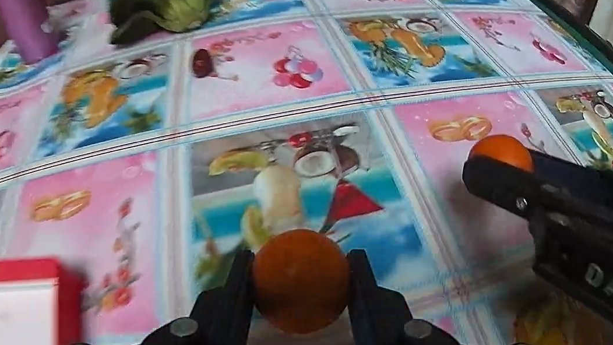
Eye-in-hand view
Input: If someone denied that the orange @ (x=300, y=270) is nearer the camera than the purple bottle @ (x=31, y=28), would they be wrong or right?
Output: Wrong.
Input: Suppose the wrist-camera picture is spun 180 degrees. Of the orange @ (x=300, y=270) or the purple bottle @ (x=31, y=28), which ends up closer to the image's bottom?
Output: The purple bottle.
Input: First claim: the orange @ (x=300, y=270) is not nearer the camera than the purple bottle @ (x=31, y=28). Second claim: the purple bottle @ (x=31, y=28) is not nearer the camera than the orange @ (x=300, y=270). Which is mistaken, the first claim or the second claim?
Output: The first claim.
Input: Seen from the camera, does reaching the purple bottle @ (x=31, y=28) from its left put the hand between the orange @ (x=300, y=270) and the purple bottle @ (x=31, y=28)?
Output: No.
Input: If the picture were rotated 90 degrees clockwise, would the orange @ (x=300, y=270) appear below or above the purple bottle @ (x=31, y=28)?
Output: Below.
